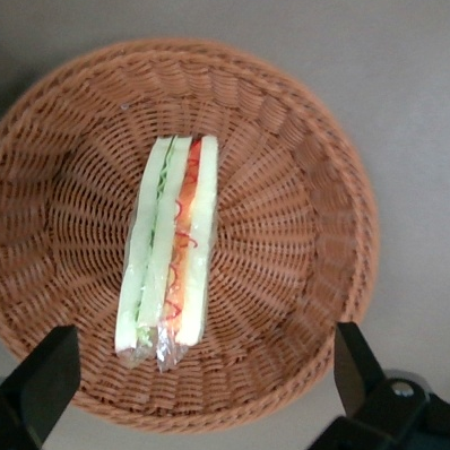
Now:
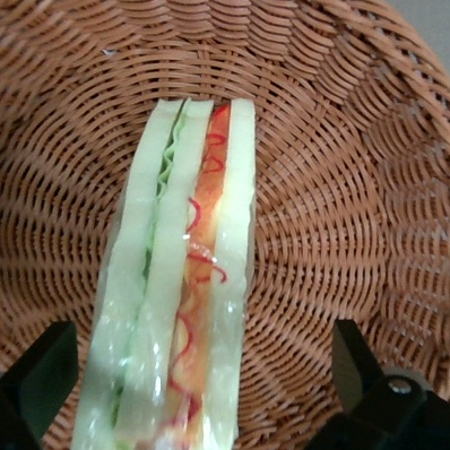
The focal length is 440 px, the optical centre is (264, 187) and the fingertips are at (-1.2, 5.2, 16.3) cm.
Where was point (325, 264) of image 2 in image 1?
[271, 239]
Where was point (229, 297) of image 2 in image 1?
[198, 255]
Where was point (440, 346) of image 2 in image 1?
[343, 289]
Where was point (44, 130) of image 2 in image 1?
[85, 158]
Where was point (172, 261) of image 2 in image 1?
[166, 237]
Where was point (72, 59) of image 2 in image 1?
[101, 113]
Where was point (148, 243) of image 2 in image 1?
[152, 227]
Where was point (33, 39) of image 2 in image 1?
[78, 105]
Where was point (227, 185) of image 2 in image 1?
[198, 192]
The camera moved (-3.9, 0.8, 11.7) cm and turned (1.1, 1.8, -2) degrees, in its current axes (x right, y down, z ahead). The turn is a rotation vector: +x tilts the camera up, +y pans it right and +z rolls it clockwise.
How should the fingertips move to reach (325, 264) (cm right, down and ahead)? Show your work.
Match in image 1: (271, 239)
Lens distortion: small
Corrected for the turn = (271, 239) rotated by (-1.1, -1.8, 2) degrees = (255, 248)
Shift in x = 255 - 325 = -70 px
Pixels from centre = 255 - 264 = -9 px
Depth = (focal length × move right - pixels from centre × move ahead) / shift = (440 × (-3.9) - (-9) × 11.7) / (-70) = (-1716 - (-105.3)) / (-70) = -1610.7 / (-70) = 23.0 cm
Right of the camera = (x - centre x) × depth / focal length = (325 - 264) × 23.0 / 440 = 3.2 cm
Down from the camera = (y - centre y) × depth / focal length = (264 - 187) × 23.0 / 440 = 4.0 cm
Offset = (right, down, depth) - fingertips = (3.2, 4.0, 23.0) - (-1.2, 5.2, 16.3) = (4.4, -1.2, 6.7) cm
Between the fingers? no
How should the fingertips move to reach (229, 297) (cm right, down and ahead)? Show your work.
Match in image 1: (198, 255)
Lens distortion: small
Corrected for the turn = (198, 255) rotated by (-1.1, -1.8, 2) degrees = (181, 261)
Shift in x = 181 - 229 = -48 px
Pixels from centre = 181 - 264 = -83 px
Depth = (focal length × move right - pixels from centre × move ahead) / shift = (440 × (-3.9) - (-83) × 11.7) / (-48) = (-1716 - (-971.1)) / (-48) = -744.9 / (-48) = 15.5 cm
Right of the camera = (x - centre x) × depth / focal length = (229 - 264) × 15.5 / 440 = -1.2 cm
Down from the camera = (y - centre y) × depth / focal length = (297 - 187) × 15.5 / 440 = 3.9 cm
Offset = (right, down, depth) - fingertips = (-1.2, 3.9, 15.5) - (-1.2, 5.2, 16.3) = (0.0, -1.3, -0.8) cm
Between the fingers? maybe
